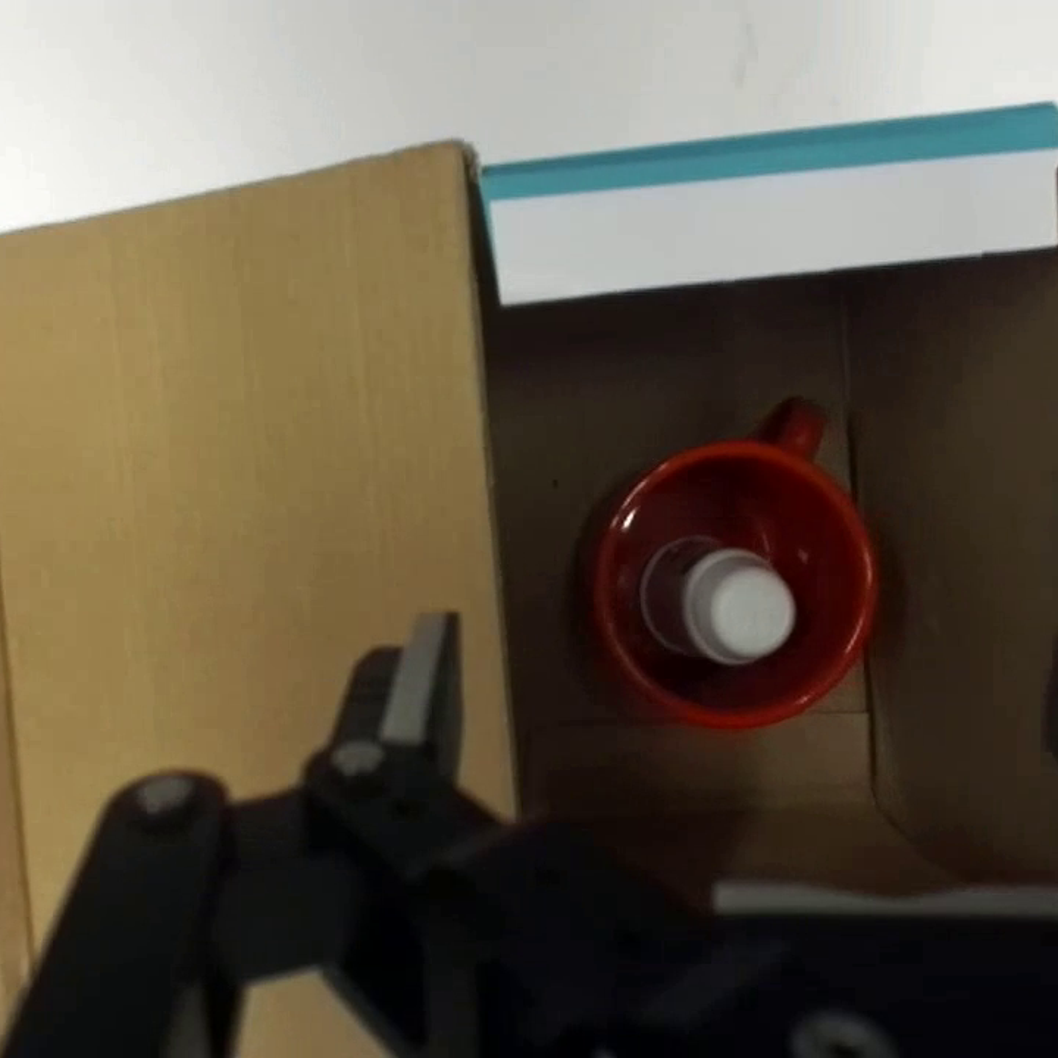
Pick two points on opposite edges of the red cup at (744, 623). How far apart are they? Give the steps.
Physical size ≈ 9.2 cm
Edges: (682, 451), (779, 719)
Apparent size = √((779 − 682)² + (719 − 451)²) = 285 px
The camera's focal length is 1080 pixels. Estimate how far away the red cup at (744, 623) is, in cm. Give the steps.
Distance from the camera = focal length × physical size / apparent size = 1080 × 9.2 / 285 = 34.9 cm
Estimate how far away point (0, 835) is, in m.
0.283
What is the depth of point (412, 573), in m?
0.262
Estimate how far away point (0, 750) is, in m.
0.285
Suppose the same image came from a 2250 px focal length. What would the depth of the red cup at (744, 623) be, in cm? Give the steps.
Distance from the camera = focal length × physical size / apparent size = 2250 × 9.2 / 285 = 72.6 cm
